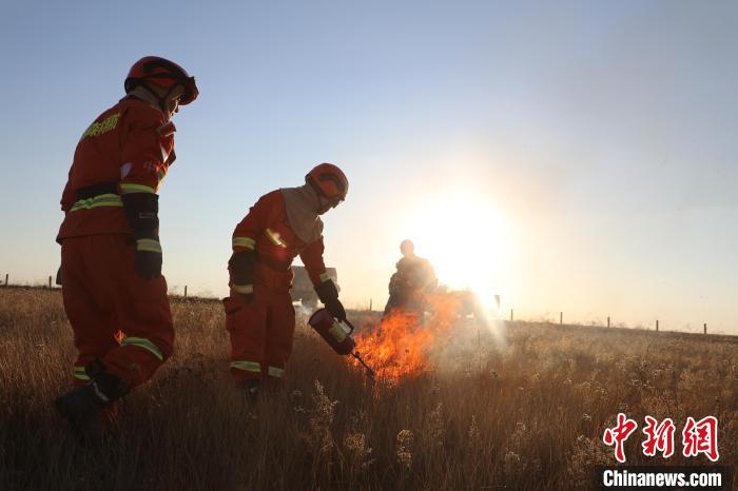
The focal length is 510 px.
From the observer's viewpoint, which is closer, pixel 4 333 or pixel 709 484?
pixel 709 484

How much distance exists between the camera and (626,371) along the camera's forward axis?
7211mm

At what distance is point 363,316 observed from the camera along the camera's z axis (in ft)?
65.6

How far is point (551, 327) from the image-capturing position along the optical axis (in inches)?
892

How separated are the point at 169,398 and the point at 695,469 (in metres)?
3.25

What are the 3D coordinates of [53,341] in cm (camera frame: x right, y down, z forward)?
(-345, 105, 557)

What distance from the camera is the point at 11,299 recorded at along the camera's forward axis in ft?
39.4

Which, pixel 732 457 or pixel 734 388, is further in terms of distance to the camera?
pixel 734 388

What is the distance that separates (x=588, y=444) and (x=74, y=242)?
3092 mm

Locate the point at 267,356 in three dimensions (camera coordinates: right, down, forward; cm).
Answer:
(-89, 97, 445)

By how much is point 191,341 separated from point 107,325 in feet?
10.8

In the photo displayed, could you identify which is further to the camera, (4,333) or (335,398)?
(4,333)

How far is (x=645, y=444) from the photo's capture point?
328 centimetres

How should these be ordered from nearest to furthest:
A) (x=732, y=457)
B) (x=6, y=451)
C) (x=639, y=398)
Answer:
1. (x=6, y=451)
2. (x=732, y=457)
3. (x=639, y=398)

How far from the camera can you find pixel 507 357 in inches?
317

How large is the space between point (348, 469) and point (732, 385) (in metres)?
6.67

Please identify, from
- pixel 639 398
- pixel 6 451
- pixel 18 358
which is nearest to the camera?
pixel 6 451

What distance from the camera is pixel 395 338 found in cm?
760

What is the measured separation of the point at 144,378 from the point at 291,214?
2166 mm

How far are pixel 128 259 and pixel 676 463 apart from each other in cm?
335

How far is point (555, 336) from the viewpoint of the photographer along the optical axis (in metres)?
15.1

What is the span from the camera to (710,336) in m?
25.6

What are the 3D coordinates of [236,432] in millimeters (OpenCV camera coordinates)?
(-736, 1041, 2834)
